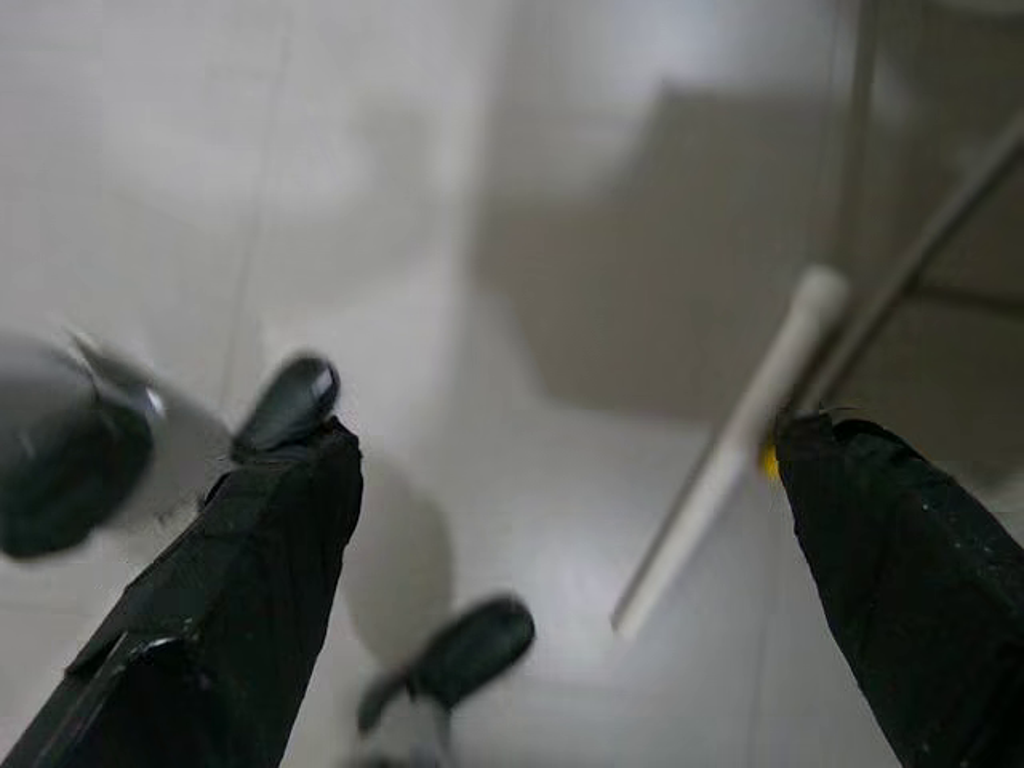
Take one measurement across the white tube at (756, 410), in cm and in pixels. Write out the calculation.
Real span ≈ 41.6 cm
Opposite edges: (630, 637), (834, 272)
Span in pixels = √((834 − 630)² + (637 − 272)²) = 418 px
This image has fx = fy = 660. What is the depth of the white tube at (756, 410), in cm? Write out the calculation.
Distance = focal length × real span ÷ span in pixels = 660 × 41.6 ÷ 418 = 65.7 cm
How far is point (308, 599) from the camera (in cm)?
8.4
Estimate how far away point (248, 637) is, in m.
0.068
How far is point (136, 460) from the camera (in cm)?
30.9
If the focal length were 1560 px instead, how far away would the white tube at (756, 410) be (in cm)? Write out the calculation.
Distance = focal length × real span ÷ span in pixels = 1560 × 41.6 ÷ 418 = 155.3 cm
